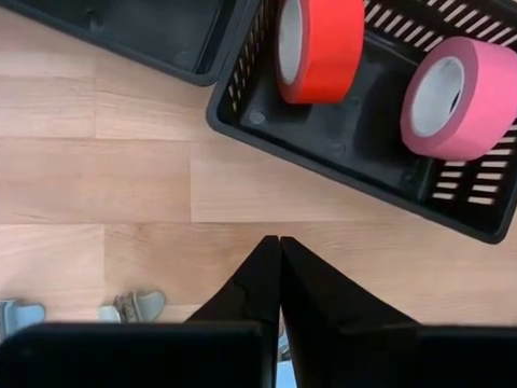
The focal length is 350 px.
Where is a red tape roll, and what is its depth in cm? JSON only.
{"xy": [321, 23], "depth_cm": 14.8}
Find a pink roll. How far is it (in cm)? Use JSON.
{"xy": [464, 92], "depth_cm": 16.5}
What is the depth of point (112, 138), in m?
0.195
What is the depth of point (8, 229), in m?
0.188
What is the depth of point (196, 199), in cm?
20.2
